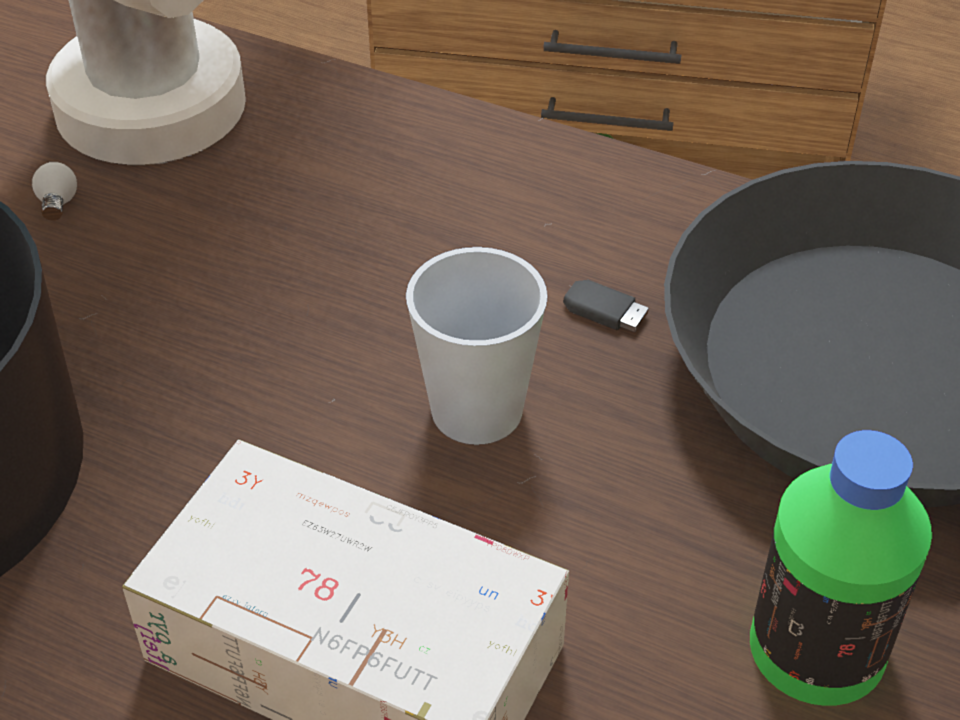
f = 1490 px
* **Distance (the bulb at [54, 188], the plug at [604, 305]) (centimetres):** 33.1
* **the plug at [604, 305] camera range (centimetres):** 82.4
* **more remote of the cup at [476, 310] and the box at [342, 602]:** cup
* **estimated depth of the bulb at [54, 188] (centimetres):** 87.6
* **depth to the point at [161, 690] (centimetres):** 66.7
